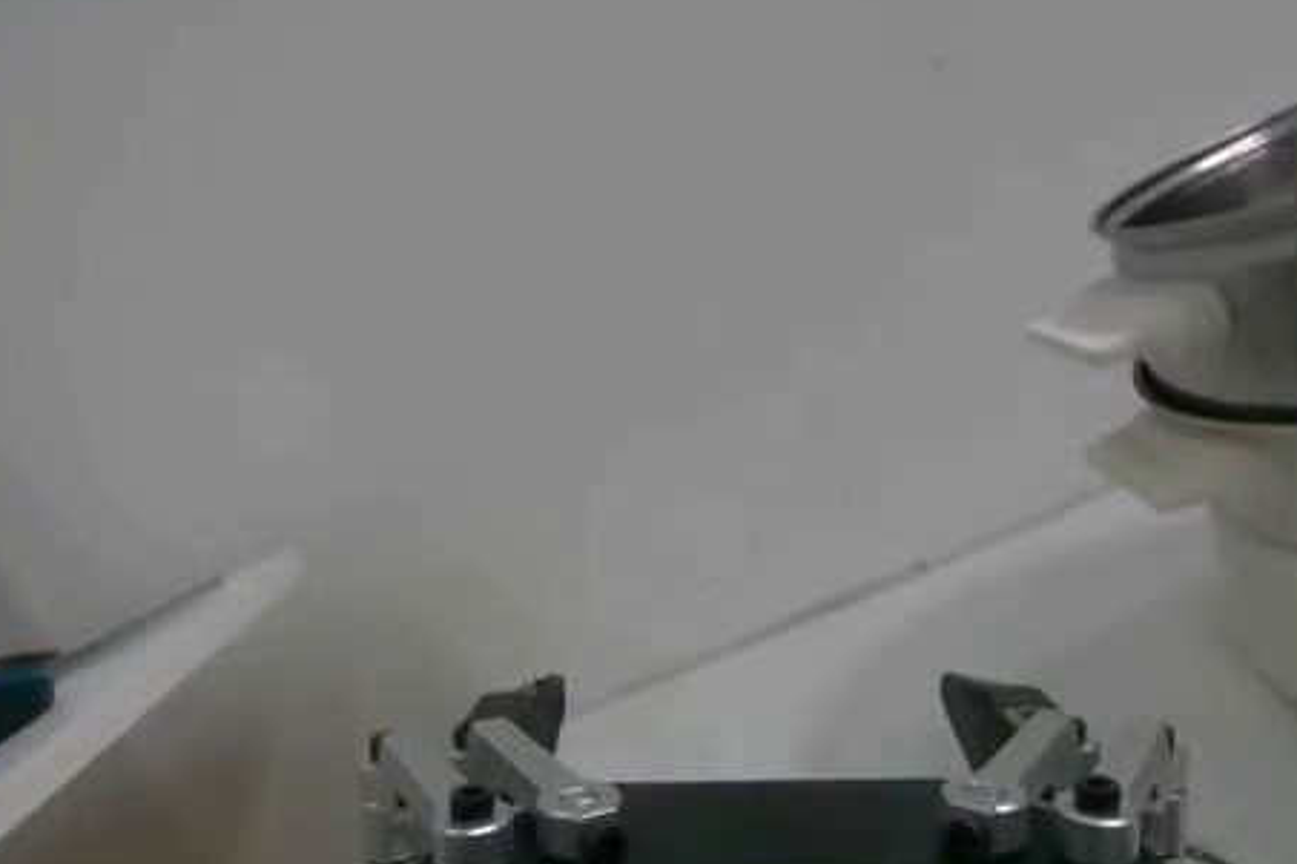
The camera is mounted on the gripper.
1. Please, the length of the handle at (1129, 320)? Use mm. A rough figure will do. Digits only.
70
2. From where this photo was taken, how far away is the handle at (1129, 320)? Use mm. A rough figure will do. Digits only.
325
